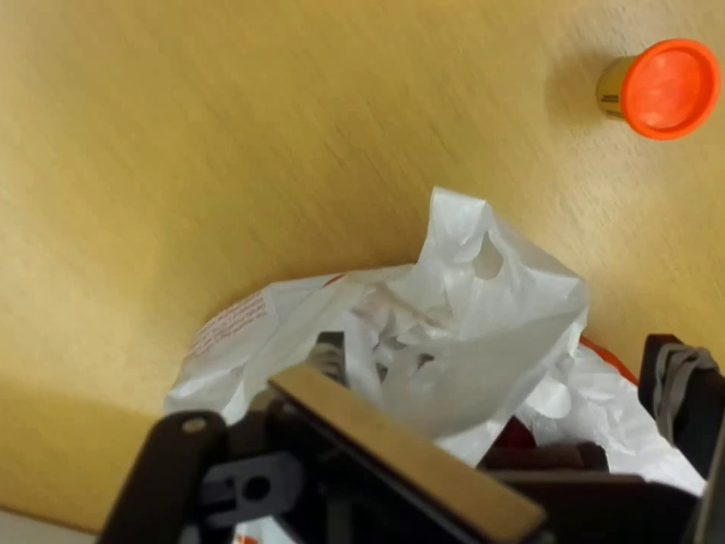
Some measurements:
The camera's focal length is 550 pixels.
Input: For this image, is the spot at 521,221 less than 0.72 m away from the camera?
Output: Yes
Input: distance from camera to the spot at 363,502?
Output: 0.091 m
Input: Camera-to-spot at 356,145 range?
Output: 0.348 m
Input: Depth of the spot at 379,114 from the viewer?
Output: 0.342 m
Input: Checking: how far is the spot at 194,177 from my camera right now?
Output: 0.356 m
